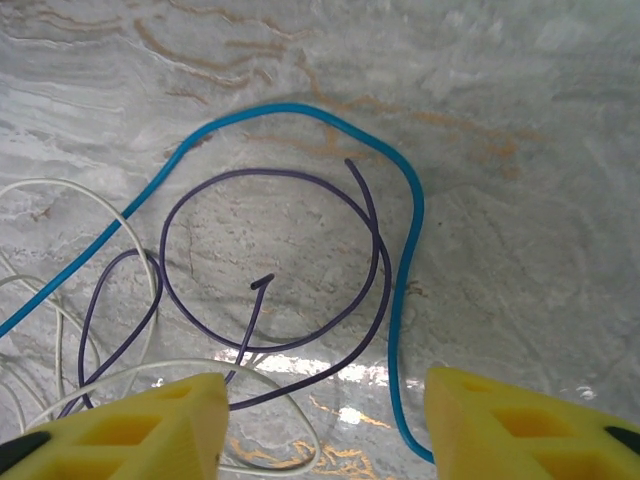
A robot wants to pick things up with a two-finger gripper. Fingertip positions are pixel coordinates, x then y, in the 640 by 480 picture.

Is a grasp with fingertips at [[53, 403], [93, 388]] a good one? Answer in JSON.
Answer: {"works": false, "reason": "too_narrow"}

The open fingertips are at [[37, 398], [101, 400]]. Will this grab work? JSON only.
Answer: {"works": false, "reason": "slips"}

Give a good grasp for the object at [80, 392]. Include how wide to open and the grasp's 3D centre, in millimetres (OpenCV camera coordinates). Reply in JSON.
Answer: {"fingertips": [[60, 369], [86, 423]], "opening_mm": 26, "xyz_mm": [-107, 68, 167]}

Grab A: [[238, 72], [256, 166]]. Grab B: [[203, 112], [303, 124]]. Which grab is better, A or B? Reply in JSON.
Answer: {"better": "A", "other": "too_narrow"}

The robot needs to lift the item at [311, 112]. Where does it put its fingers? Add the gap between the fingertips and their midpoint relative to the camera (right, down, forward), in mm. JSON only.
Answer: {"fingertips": [[241, 80], [252, 158]], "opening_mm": 26, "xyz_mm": [-25, -40, 129]}

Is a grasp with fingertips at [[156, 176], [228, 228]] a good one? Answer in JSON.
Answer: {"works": true}

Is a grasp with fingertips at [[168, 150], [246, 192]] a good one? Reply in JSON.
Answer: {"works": false, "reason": "slips"}

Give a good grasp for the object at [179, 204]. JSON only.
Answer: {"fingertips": [[165, 182], [213, 226]]}

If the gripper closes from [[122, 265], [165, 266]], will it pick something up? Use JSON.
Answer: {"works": false, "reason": "slips"}

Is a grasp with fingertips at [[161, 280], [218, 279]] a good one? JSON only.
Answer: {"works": false, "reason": "misses"}

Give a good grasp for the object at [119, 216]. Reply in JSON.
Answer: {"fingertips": [[117, 238], [168, 235]]}

